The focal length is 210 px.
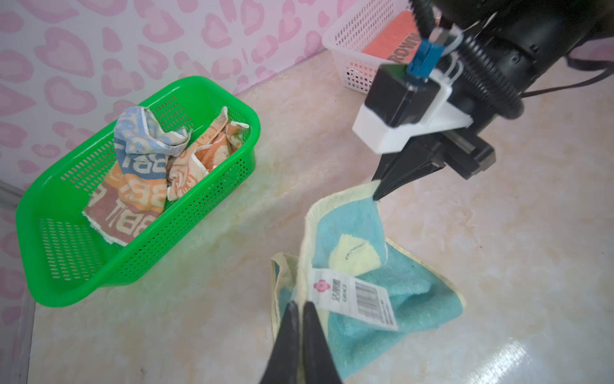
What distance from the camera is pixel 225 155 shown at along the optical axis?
382 millimetres

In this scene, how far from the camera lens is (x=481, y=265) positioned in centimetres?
29.5

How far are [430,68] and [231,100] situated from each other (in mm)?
344

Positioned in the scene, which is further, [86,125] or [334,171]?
[86,125]

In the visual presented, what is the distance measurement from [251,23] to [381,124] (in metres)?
0.500

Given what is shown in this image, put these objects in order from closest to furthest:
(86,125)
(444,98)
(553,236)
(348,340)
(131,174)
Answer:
(444,98)
(348,340)
(553,236)
(131,174)
(86,125)

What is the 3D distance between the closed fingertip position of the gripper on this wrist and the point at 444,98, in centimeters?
14.2

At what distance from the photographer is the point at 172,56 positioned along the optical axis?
0.456 meters

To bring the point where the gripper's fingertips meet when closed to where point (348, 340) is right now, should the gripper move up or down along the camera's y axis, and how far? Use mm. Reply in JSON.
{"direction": "down", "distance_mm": 125}

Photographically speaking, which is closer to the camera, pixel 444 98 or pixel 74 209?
pixel 444 98

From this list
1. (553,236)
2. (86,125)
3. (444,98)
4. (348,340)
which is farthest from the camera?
(86,125)

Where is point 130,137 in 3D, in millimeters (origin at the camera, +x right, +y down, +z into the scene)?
(-290, -86, 370)

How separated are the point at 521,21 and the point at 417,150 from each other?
0.102 metres

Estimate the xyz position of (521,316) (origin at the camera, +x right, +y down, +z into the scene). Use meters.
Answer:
(0.274, 0.143, 0.264)

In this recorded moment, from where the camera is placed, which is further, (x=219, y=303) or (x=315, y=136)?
(x=315, y=136)

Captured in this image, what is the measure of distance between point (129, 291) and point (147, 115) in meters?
0.297

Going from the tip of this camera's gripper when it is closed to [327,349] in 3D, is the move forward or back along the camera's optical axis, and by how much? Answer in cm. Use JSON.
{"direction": "back", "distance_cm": 2.7}

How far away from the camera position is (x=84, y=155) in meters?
0.390

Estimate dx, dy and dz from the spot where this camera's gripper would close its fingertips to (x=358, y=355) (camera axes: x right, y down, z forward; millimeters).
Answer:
(72, 132, 162)

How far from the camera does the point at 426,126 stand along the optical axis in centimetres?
14.6

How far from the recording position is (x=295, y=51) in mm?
580

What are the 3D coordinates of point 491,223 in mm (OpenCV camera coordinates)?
(284, 45, 318)

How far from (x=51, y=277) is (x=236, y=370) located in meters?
0.273

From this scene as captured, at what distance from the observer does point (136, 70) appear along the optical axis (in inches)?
17.38

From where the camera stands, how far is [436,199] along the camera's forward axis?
34.7 centimetres

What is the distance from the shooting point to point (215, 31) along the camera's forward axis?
465mm

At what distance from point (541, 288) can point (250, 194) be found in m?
0.437
